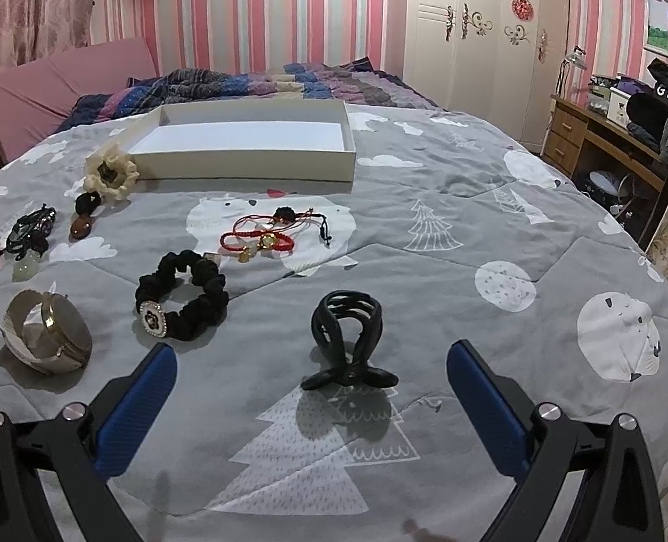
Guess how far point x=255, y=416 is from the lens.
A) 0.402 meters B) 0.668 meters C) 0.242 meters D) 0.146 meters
D
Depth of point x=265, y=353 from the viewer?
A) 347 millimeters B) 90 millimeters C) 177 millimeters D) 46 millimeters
C
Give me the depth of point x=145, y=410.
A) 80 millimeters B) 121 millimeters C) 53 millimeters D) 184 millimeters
A
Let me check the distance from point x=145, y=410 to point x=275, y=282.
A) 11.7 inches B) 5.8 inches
B
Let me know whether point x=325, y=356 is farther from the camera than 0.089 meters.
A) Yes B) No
A
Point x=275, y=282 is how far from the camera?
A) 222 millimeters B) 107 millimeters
A
